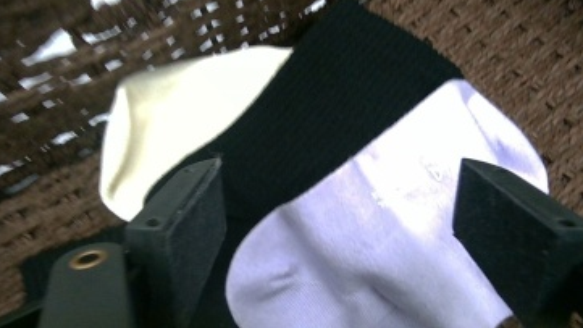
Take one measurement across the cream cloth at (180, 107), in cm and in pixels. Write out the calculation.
Physical size: about 4.3 cm
Edge pixels: (146, 71), (210, 139)
Apparent size = sqrt((210 - 146)^2 + (139 - 71)^2) = 93 px
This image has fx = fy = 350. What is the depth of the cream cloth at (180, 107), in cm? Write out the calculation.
Depth = focal length * physical size / apparent size = 350 * 4.3 / 93 = 16.2 cm
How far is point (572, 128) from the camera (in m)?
0.17
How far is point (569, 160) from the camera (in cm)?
16.9
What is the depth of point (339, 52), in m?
0.16
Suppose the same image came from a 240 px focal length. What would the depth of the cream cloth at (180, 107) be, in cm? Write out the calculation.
Depth = focal length * physical size / apparent size = 240 * 4.3 / 93 = 11.1 cm
